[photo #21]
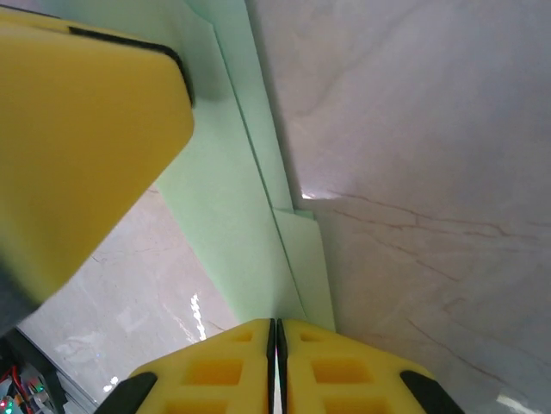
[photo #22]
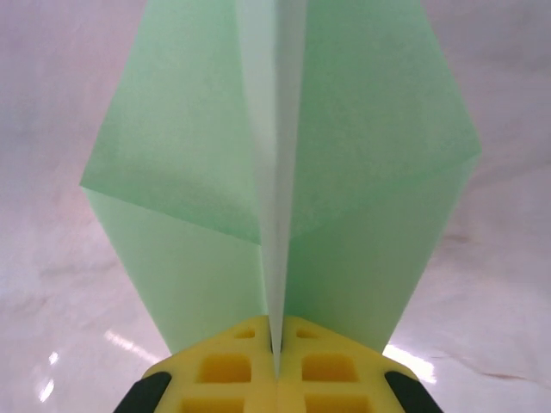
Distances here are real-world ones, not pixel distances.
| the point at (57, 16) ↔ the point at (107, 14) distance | 0.033 m |
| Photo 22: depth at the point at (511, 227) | 0.118 m |
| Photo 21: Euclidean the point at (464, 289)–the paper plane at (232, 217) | 0.054 m |
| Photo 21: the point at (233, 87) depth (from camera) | 0.072 m |
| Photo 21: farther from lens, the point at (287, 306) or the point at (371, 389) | the point at (287, 306) |
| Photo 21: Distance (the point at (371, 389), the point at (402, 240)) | 0.027 m |
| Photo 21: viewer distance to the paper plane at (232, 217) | 0.087 m |
